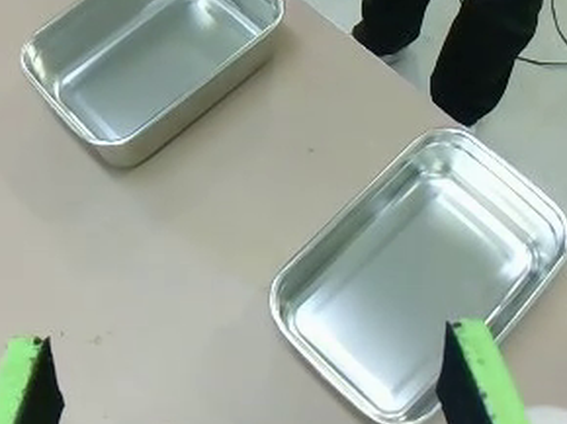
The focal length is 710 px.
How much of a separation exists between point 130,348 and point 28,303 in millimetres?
83

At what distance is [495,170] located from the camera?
1.538ft

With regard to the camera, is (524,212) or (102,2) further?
(102,2)

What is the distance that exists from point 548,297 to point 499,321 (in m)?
0.06

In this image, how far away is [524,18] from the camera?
1.15 m

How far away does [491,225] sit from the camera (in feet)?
1.63

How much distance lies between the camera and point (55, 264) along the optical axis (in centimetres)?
48.9

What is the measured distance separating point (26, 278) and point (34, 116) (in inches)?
5.34

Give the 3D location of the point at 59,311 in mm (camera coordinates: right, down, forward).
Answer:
(-156, 72, 476)

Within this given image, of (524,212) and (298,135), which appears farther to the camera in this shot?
(298,135)

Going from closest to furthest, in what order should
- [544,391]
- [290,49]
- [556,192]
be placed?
[544,391] → [290,49] → [556,192]

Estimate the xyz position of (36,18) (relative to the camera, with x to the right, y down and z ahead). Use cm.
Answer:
(-21.5, -16.8, 57.1)

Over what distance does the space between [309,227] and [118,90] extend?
0.19 metres

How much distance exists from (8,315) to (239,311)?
16.5cm

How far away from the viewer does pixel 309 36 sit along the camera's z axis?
1.844ft

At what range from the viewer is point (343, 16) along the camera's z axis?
170.4 centimetres

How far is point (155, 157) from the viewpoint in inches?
20.51

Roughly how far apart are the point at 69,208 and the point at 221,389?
0.18 m

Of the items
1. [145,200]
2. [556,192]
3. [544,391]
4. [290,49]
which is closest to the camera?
[544,391]

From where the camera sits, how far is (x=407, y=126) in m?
0.53

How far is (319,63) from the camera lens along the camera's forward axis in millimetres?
553

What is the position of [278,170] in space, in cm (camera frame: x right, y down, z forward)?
(-0.3, -3.0, 51.8)

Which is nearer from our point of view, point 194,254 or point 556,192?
point 194,254
